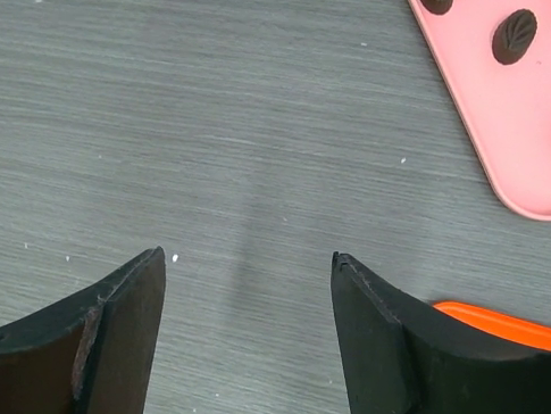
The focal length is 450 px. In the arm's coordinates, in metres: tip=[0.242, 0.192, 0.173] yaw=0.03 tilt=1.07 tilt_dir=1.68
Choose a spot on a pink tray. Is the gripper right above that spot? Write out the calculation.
Pink tray: at (518, 108)
Where the gripper would land: (280, 281)
Gap right in the picture: about 0.164 m
Gap up in the picture: about 0.117 m
Picture right, in the arm's axes = (cos(yaw), sin(yaw)) = (cos(0.03), sin(0.03)) = (1.000, 0.030)
Picture up, in the arm's axes = (-sin(yaw), cos(yaw)) = (-0.030, 1.000)
Move = gap right * picture right + gap up * picture up = 0.164 * (1.000, 0.030) + 0.117 * (-0.030, 1.000) = (0.160, 0.122) m
Goal = tip + move = (0.242, 0.192) + (0.160, 0.122) = (0.402, 0.314) m
Distance to move = sqrt(0.160^2 + 0.122^2) = 0.201 m
Lined up (within 0.02 m)? 0.201 >= 0.02, so no
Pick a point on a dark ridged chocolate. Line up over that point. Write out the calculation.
Dark ridged chocolate: at (514, 38)
Where the gripper would land: (280, 281)
Gap right in the picture: about 0.159 m
Gap up in the picture: about 0.161 m
Picture right, in the arm's axes = (cos(yaw), sin(yaw)) = (cos(0.03), sin(0.03)) = (1.000, 0.030)
Picture up, in the arm's axes = (-sin(yaw), cos(yaw)) = (-0.030, 1.000)
Move = gap right * picture right + gap up * picture up = 0.159 * (1.000, 0.030) + 0.161 * (-0.030, 1.000) = (0.154, 0.166) m
Goal = tip + move = (0.242, 0.192) + (0.154, 0.166) = (0.396, 0.358) m
Distance to move = sqrt(0.154^2 + 0.166^2) = 0.226 m
Lined up already (within 0.02 m)? 0.226 >= 0.02, so no
